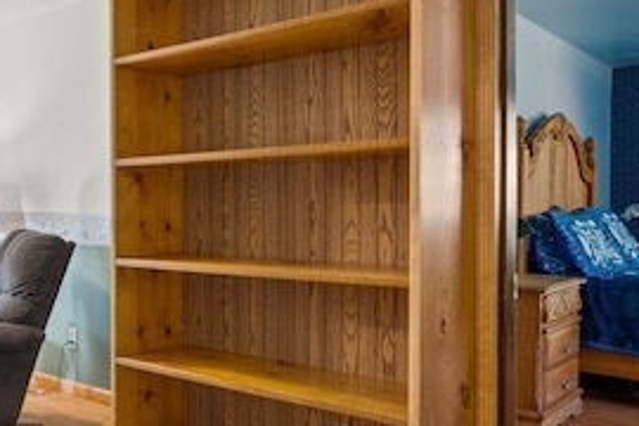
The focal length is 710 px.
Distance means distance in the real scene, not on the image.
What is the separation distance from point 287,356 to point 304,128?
673 millimetres

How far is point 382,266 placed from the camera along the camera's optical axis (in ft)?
6.43

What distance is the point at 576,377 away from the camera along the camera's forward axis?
13.8ft

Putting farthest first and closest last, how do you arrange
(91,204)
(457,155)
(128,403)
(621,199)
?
(621,199), (91,204), (128,403), (457,155)

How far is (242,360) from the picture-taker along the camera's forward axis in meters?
2.16

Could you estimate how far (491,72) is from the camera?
1846 millimetres

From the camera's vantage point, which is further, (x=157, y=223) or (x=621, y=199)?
(x=621, y=199)

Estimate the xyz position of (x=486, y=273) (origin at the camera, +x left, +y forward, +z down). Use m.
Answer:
(-0.38, 1.86, 0.14)

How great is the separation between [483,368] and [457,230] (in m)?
0.35

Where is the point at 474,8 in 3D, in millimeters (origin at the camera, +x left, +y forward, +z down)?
(-358, 1862, -504)

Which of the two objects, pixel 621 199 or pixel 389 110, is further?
pixel 621 199

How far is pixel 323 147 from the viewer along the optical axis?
5.68 ft

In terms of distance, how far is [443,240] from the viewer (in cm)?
174

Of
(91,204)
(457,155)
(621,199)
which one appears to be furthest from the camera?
(621,199)

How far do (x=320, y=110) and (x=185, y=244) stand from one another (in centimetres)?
66

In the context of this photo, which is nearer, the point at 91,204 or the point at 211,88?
the point at 211,88

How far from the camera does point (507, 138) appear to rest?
1.90 meters

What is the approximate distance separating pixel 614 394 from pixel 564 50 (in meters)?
2.49

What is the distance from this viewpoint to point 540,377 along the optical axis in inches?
147

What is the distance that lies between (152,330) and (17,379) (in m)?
1.43

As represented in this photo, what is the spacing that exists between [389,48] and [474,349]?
795mm

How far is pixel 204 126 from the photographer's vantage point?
7.58 ft

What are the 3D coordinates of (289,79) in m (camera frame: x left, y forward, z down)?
(0.10, 2.14, -0.40)
